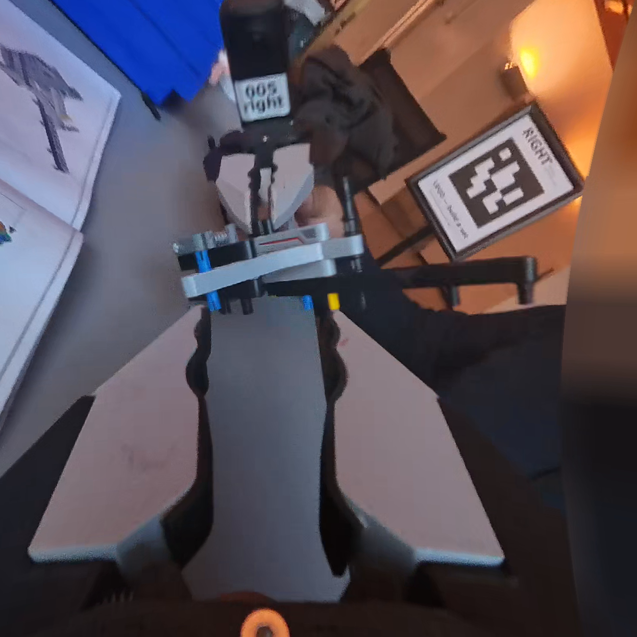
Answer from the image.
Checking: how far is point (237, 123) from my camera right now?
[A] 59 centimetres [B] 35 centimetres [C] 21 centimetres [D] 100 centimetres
[A]
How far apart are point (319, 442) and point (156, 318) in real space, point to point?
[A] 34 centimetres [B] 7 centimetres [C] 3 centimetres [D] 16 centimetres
[D]
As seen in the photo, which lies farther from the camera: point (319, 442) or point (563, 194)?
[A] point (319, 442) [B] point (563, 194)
[B]
